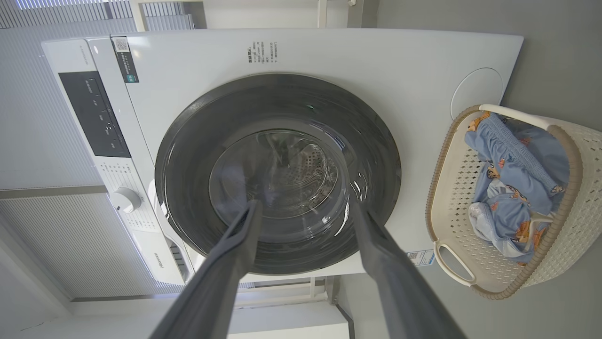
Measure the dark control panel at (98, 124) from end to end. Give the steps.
Actual size ≈ 14.3 cm
Edges: (78, 72), (110, 156)
Size in pixels = √((110 - 78)² + (156 - 72)²) = 90 px
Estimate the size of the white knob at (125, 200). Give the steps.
Actual size ≈ 5.2 cm
Edges: (117, 189), (133, 211)
Size in pixels = √((133 - 117)² + (211 - 189)²) = 27 px
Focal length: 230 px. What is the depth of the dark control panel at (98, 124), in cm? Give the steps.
Distance from the camera = focal length × actual size / size in pixels = 230 × 14.3 / 90 = 36.5 cm
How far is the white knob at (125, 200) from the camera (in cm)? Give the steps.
Distance from the camera = focal length × actual size / size in pixels = 230 × 5.2 / 27 = 44.3 cm
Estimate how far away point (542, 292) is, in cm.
37.7
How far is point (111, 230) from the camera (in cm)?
140.5
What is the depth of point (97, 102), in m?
0.359
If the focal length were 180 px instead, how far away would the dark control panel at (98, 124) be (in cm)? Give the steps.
Distance from the camera = focal length × actual size / size in pixels = 180 × 14.3 / 90 = 28.6 cm
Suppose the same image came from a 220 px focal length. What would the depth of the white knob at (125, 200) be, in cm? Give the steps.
Distance from the camera = focal length × actual size / size in pixels = 220 × 5.2 / 27 = 42.4 cm
